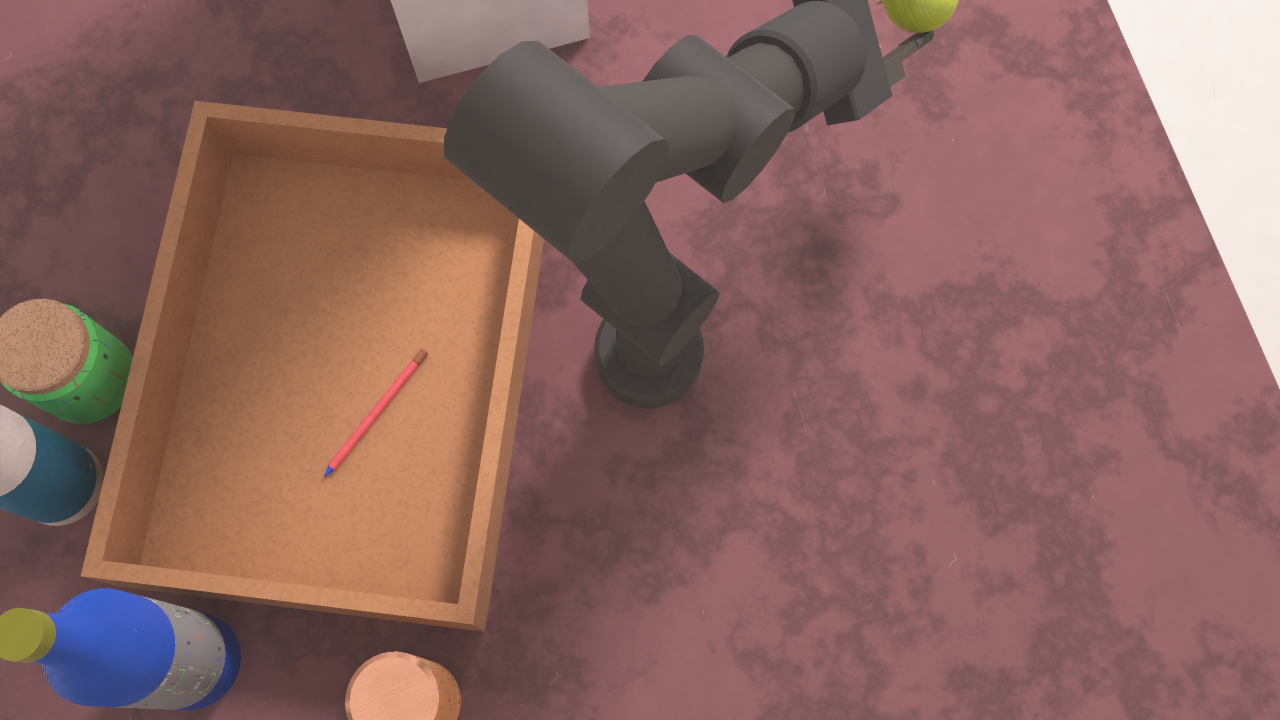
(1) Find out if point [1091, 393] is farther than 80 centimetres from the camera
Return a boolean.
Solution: True
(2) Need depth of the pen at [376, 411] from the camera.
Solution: About 106.8 centimetres.
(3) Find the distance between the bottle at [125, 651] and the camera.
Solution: About 82.0 centimetres.
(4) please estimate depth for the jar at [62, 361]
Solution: About 98.2 centimetres.
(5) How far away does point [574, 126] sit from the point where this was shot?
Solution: About 54.7 centimetres.
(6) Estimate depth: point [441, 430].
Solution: About 107.1 centimetres.
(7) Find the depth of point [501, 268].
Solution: About 111.1 centimetres.
